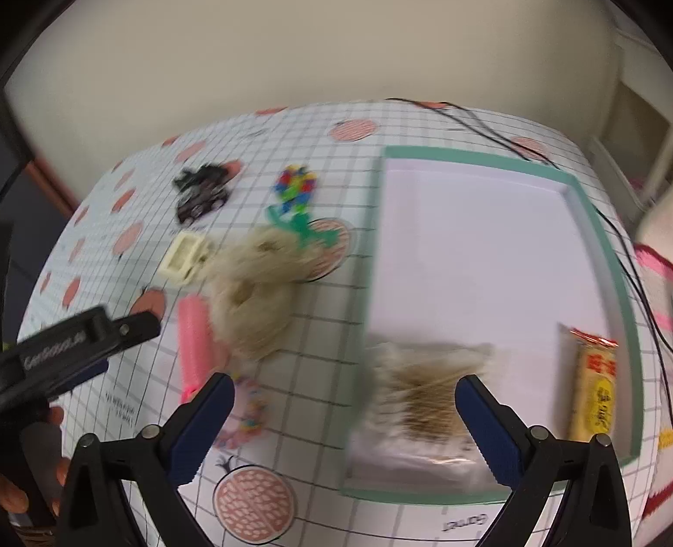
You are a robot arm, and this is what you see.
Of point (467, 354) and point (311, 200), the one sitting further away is point (311, 200).
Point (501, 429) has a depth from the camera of 6.1 cm.
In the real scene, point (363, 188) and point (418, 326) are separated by 15.7 cm, point to point.
